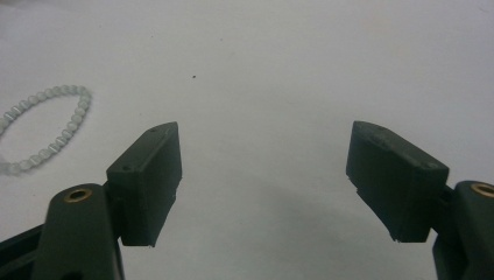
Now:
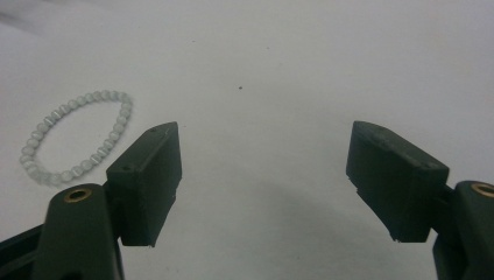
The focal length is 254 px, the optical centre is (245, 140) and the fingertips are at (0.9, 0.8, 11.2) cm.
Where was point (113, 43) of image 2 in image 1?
[74, 42]
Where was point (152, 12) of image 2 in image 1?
[113, 12]
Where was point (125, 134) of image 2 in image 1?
[84, 124]
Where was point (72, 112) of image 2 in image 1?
[33, 107]
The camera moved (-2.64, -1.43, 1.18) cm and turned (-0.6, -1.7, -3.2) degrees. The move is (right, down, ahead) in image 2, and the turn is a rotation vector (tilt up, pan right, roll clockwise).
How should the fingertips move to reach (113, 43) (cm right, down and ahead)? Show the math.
In image 1: (74, 42)
Lens distortion: small
Corrected for the turn = (74, 42) rotated by (0.6, 1.7, 3.2) degrees = (90, 32)
Shift in x = 90 − 113 = -23 px
Pixels from centre = 90 − 245 = -155 px
Depth = (focal length × move right − pixels from centre × move ahead) / shift = (254 × (-2.64) − (-155) × 1.18) / (-23) = (-670.56 − (-182.9)) / (-23) = -487.66 / (-23) = 21.2 cm
Right of the camera ≈ -11.2 cm
Down from the camera ≈ -8.2 cm
From the fingertips = (right, down, depth) − fingertips = (-11.2, -8.2, 21.2) − (0.9, 0.8, 11.2) = (-12.1, -9.0, 10.0) cm
Would closing now pinch that exact spot? no
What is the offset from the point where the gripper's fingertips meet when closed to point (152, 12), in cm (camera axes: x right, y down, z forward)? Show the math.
In image 1: (113, 12)
Lens distortion: small
Corrected for the turn = (113, 12) rotated by (0.6, 1.7, 3.2) degrees = (129, 4)
Shift in x = 129 − 152 = -23 px
Pixels from centre = 129 − 245 = -116 px
Depth = (focal length × move right − pixels from centre × move ahead) / shift = (254 × (-2.64) − (-116) × 1.18) / (-23) = (-670.56 − (-136.88)) / (-23) = -533.68 / (-23) = 23.2 cm
Right of the camera ≈ -8.7 cm
Down from the camera ≈ -11.8 cm
From the fingertips = (right, down, depth) − fingertips = (-8.7, -11.8, 23.2) − (0.9, 0.8, 11.2) = (-9.6, -12.6, 12.0) cm
Would closing now pinch that exact spot? no
